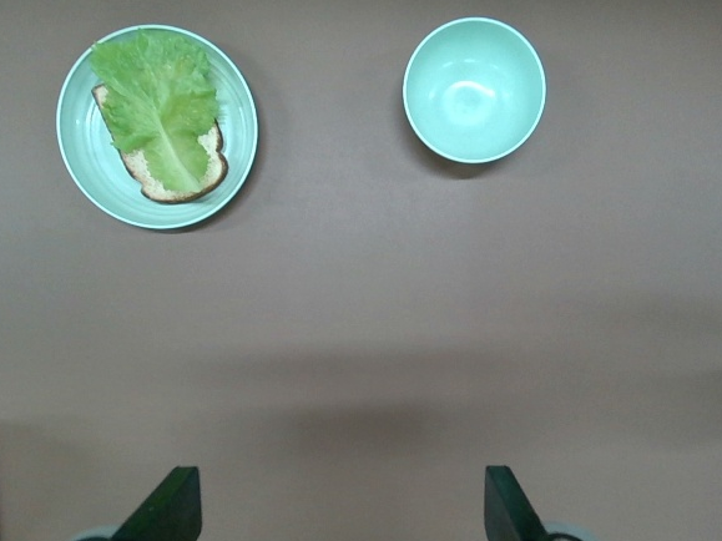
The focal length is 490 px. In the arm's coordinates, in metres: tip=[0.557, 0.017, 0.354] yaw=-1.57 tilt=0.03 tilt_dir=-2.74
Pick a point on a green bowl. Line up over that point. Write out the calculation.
Green bowl: pixel (474, 77)
Going straight down, the gripper lands at: (361, 314)
Error right in the picture ≈ 0.121 m
Error up in the picture ≈ 0.243 m
Picture right, in the arm's axes = (cos(yaw), sin(yaw)) = (cos(-1.57), sin(-1.57)) = (0.001, -1.000)
Picture up, in the arm's axes = (-sin(yaw), cos(yaw)) = (1.000, 0.001)
Move = error right × picture right + error up × picture up = 0.121 × (0.001, -1.000) + 0.243 × (1.000, 0.001) = (0.243, -0.121) m
Goal = tip + move = (0.557, 0.017) + (0.243, -0.121) = (0.800, -0.104) m
Distance to move = √(0.243² + (-0.121)²) = 0.271 m
Lined up to begin with (within 0.02 m)? 0.271 ≥ 0.02, so no
